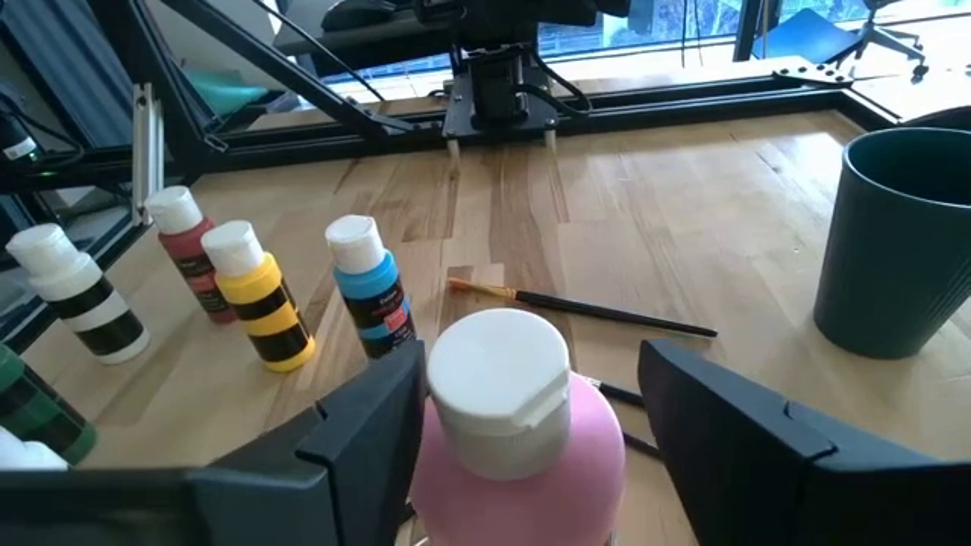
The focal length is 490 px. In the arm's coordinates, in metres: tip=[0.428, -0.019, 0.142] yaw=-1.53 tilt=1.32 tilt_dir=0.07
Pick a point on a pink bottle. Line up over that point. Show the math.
Pink bottle: pixel (518, 484)
Spot straight below the gripper: (542, 355)
Error right in the picture ≈ -0.007 m
Error up in the picture ≈ -0.025 m
Picture right, in the arm's axes = (cos(yaw), sin(yaw)) = (cos(-1.53), sin(-1.53)) = (0.041, -0.999)
Picture up, in the arm's axes = (-sin(yaw), cos(yaw)) = (0.999, 0.041)
Move = error right × picture right + error up × picture up = -0.007 × (0.041, -0.999) + (-0.025) × (0.999, 0.041) = (-0.025, 0.006) m
Target = tip + move = (0.428, -0.019) + (-0.025, 0.006) = (0.403, -0.013) m
Distance to move = √((-0.025)² + 0.006²) = 0.026 m
Lined up to begin with (within 0.02 m)? 0.026 ≥ 0.02, so no
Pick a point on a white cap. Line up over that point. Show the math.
White cap: pixel (501, 355)
Spot straight below the gripper: (542, 355)
Error right in the picture ≈ -0.008 m
Error up in the picture ≈ -0.013 m
Picture right, in the arm's axes = (cos(yaw), sin(yaw)) = (cos(-1.53), sin(-1.53)) = (0.041, -0.999)
Picture up, in the arm's axes = (-sin(yaw), cos(yaw)) = (0.999, 0.041)
Move = error right × picture right + error up × picture up = -0.008 × (0.041, -0.999) + (-0.013) × (0.999, 0.041) = (-0.013, 0.007) m
Target = tip + move = (0.428, -0.019) + (-0.013, 0.007) = (0.415, -0.012) m
Distance to move = √((-0.013)² + 0.007²) = 0.015 m
Lined up to begin with (within 0.02 m)? 0.015 < 0.02, so yes
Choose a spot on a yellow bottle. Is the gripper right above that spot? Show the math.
Yellow bottle: pixel (251, 281)
Spot straight below the gripper: (542, 355)
Error right in the picture ≈ -0.156 m
Error up in the picture ≈ 0.142 m
Picture right, in the arm's axes = (cos(yaw), sin(yaw)) = (cos(-1.53), sin(-1.53)) = (0.041, -0.999)
Picture up, in the arm's axes = (-sin(yaw), cos(yaw)) = (0.999, 0.041)
Move = error right × picture right + error up × picture up = -0.156 × (0.041, -0.999) + 0.142 × (0.999, 0.041) = (0.135, 0.162) m
Target = tip + move = (0.428, -0.019) + (0.135, 0.162) = (0.563, 0.143) m
Distance to move = √(0.135² + 0.162²) = 0.211 m
Lined up (within 0.02 m)? 0.211 ≥ 0.02, so no
